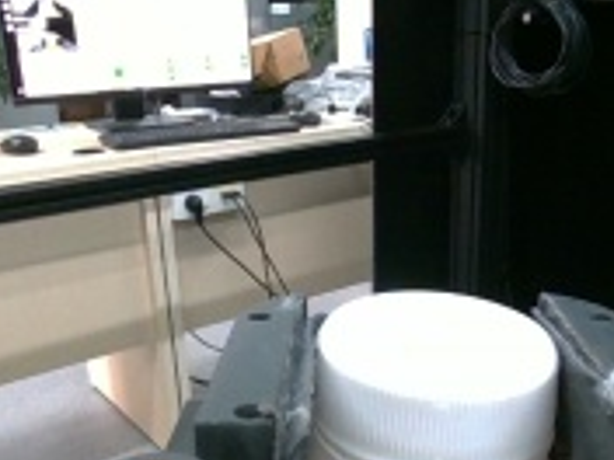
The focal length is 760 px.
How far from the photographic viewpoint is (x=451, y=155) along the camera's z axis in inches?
55.29

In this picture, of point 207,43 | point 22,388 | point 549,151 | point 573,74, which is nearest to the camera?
point 573,74

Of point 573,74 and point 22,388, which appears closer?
point 573,74

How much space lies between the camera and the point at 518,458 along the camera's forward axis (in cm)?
7.9

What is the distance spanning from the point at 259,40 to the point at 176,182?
1.034 metres

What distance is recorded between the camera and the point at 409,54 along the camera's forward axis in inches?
52.72

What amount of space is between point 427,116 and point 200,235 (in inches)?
22.11

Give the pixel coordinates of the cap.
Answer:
(427, 392)

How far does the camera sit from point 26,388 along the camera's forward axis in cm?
218.0

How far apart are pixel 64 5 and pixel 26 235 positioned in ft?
1.780

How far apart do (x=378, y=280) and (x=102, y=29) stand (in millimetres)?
853

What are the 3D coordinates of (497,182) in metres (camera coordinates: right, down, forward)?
(0.355, -0.086, 1.400)

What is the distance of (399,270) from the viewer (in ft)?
4.802

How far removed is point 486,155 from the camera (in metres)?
1.375

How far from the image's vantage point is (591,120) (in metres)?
1.270

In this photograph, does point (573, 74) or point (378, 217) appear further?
point (378, 217)

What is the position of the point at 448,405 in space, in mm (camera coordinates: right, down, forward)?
(15, 18, 76)

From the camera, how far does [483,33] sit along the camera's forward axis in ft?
4.311
